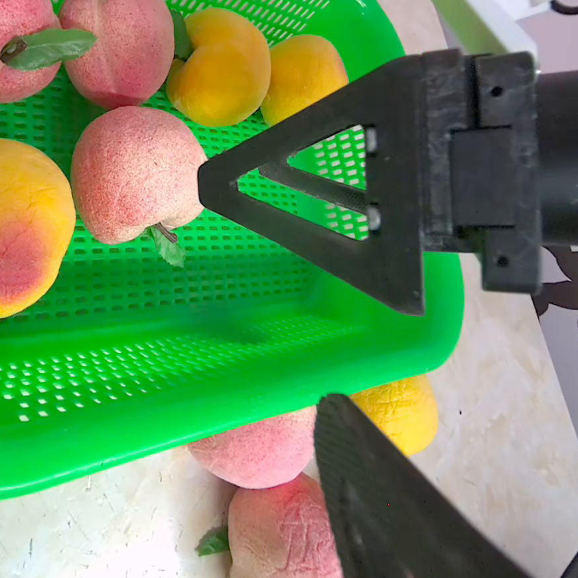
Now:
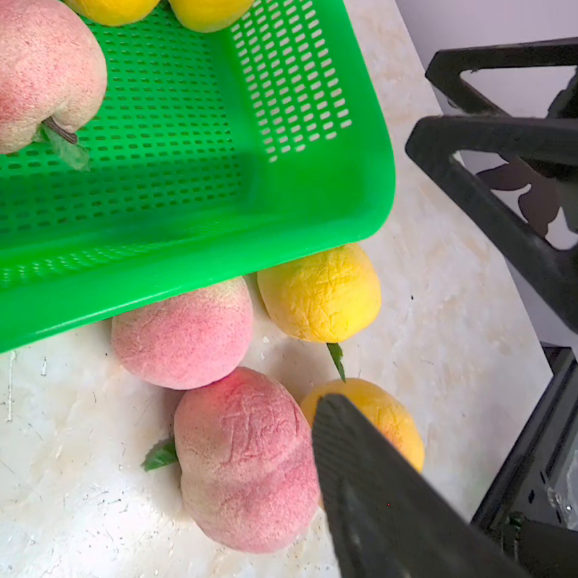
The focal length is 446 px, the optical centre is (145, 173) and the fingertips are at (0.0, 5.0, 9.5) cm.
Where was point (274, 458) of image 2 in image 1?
[328, 575]
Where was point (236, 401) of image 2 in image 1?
[294, 509]
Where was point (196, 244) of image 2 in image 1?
[275, 362]
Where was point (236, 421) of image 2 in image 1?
[294, 530]
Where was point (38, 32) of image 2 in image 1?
[165, 153]
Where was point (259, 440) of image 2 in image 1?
[316, 554]
